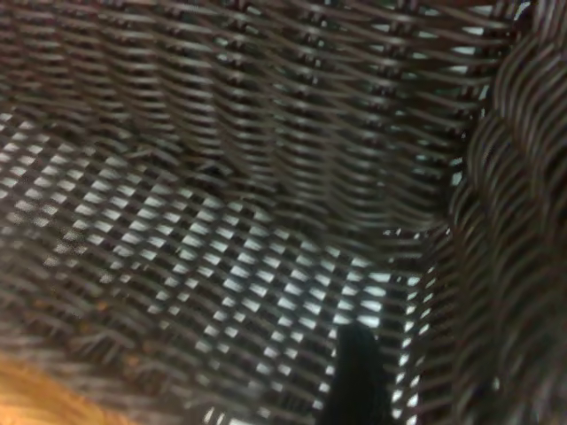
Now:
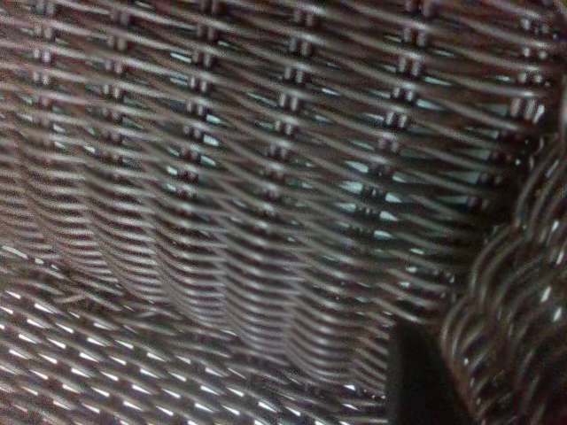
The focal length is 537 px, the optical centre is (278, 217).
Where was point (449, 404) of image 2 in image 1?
on the gripper
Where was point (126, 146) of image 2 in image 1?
[187, 16]
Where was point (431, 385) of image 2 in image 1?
on the gripper
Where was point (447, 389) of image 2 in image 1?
on the gripper
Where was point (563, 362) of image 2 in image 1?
on the gripper
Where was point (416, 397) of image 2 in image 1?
on the gripper
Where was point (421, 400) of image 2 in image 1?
on the gripper
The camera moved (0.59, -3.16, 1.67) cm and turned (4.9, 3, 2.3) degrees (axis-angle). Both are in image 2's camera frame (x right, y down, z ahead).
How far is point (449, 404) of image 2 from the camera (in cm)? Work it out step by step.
Same point in image 1: it moves with the camera, so can't triangulate
Estimated depth ≈ 9.1 cm
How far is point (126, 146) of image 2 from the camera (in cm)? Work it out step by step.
Same point in image 1: (187, 16)
Lens distortion: small
With the camera's turn undone = (187, 16) rotated by (-4.9, -3, -2.3) degrees = (154, 69)
Disparity in y = 69 - 146 = -77 px
Pixels from centre = 69 - 217 = -148 px
Depth = (focal length × move down - pixels from centre × move ahead) / disparity = (537 × (-3.16) - (-148) × 1.67) / (-77) = (-1696.92 - (-247.16)) / (-77) = -1449.76 / (-77) = 18.8 cm
